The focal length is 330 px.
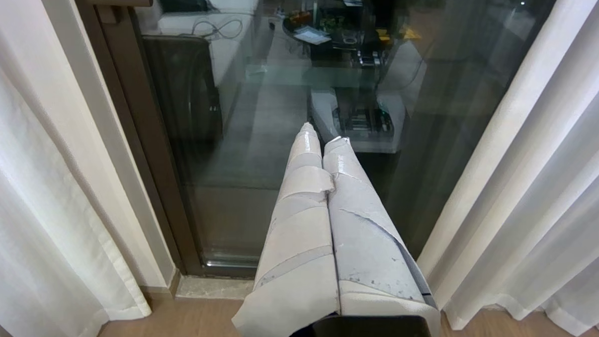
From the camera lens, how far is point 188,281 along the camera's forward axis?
131.6 centimetres

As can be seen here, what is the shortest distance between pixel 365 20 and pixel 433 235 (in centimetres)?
55.5

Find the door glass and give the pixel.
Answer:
(252, 155)

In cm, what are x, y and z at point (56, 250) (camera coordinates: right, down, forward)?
(-63.9, 21.5, 82.6)

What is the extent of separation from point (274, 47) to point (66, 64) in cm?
40.1

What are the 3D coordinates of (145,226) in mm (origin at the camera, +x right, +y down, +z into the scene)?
(-476, 180, 989)

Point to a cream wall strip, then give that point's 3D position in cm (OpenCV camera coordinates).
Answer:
(97, 141), at (-45.7, -6.2, 72.1)

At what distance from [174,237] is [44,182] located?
1.788 feet

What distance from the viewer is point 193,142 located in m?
0.880

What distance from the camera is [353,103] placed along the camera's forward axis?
0.772 metres

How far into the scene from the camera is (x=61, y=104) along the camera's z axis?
2.126ft

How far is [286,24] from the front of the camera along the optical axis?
2.145ft

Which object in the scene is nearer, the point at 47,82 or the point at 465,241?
the point at 47,82

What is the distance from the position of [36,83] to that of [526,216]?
1.094 metres

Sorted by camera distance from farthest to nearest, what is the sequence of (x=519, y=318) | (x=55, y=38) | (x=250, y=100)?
(x=519, y=318)
(x=250, y=100)
(x=55, y=38)

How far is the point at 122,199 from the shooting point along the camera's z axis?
2.806 feet

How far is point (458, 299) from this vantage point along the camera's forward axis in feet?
3.492

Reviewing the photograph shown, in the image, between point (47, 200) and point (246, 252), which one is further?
point (246, 252)

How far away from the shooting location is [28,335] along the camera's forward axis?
852mm

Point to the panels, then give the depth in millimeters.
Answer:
(539, 191), 732 millimeters
